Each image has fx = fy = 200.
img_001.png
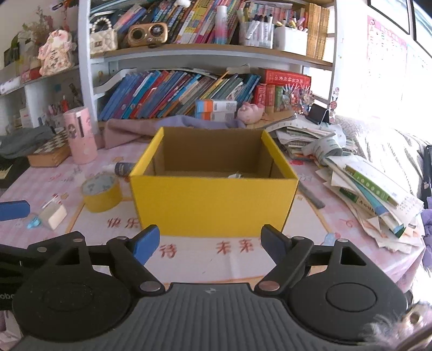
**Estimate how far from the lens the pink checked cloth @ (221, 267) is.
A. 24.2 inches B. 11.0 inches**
B. 11.0 inches

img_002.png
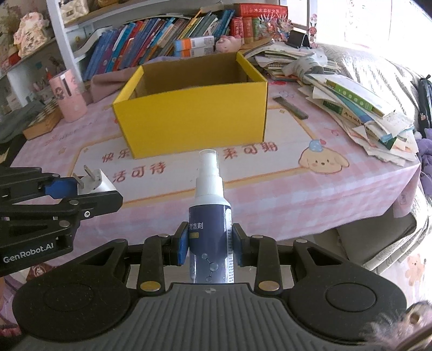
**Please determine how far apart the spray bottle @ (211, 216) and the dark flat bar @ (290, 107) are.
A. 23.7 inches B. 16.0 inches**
B. 16.0 inches

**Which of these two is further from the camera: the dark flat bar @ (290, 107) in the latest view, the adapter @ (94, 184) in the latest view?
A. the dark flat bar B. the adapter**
A. the dark flat bar

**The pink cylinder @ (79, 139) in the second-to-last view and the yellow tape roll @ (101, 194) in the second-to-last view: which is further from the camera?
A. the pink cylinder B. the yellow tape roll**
A. the pink cylinder

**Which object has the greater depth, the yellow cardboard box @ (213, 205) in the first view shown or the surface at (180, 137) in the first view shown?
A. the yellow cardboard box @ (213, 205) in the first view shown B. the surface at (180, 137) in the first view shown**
B. the surface at (180, 137) in the first view shown

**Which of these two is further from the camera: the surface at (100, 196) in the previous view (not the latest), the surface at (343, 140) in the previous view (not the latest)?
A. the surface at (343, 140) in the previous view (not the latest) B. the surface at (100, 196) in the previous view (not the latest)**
A. the surface at (343, 140) in the previous view (not the latest)

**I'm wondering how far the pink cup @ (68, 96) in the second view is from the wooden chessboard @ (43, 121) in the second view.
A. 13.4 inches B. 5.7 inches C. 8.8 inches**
B. 5.7 inches

